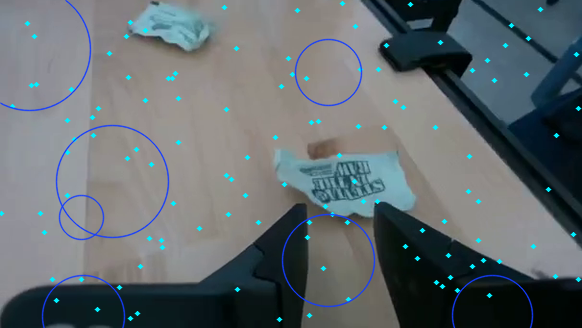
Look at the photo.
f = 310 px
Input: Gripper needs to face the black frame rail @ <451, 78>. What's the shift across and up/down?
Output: 7.1 cm to the right, then 3.7 cm up.
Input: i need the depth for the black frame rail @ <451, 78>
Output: Roughly 17.9 cm.
